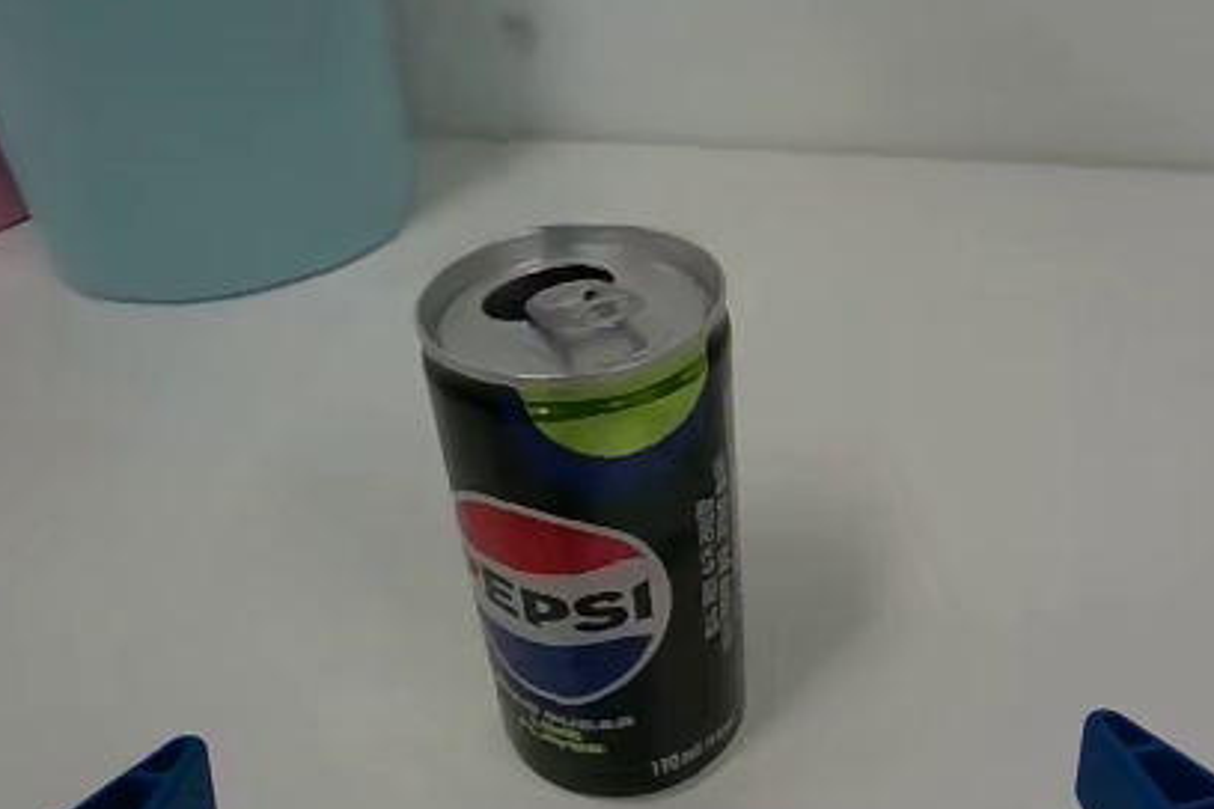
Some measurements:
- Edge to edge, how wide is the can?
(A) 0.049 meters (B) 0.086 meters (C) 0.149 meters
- A
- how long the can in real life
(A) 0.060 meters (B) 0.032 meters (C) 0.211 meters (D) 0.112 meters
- D
